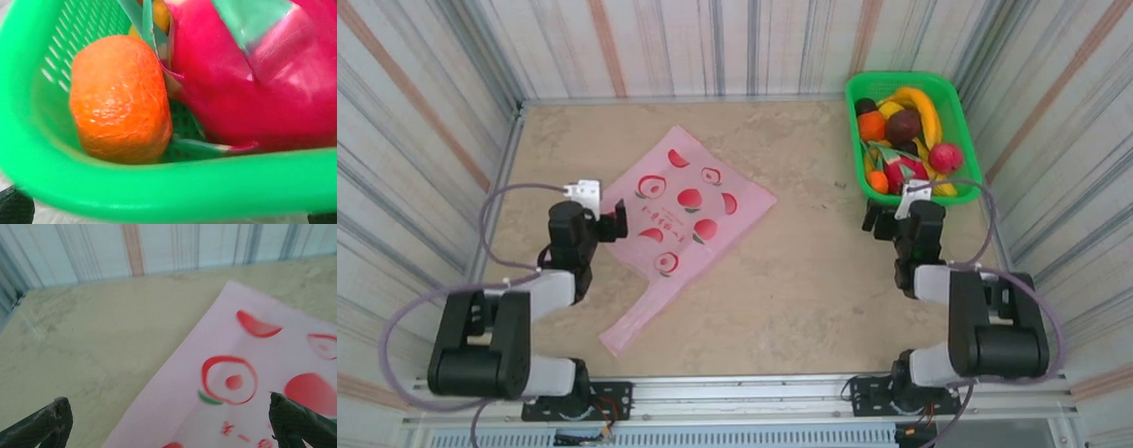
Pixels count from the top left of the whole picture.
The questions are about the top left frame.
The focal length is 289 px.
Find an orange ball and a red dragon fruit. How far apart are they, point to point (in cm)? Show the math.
Orange ball: at (122, 98), depth: about 10.7 cm
Red dragon fruit: at (268, 60), depth: about 11.0 cm
Difference in the image plane: about 5.7 cm
Depth difference = 11.0 - 10.7 = 0.3 cm
Total distance = sqrt(difference in the image plane^2 + depth difference^2) = sqrt(5.7^2 + 0.3^2) = 5.7 cm
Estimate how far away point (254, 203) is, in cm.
7.3
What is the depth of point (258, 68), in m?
0.111
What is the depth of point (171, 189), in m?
0.077
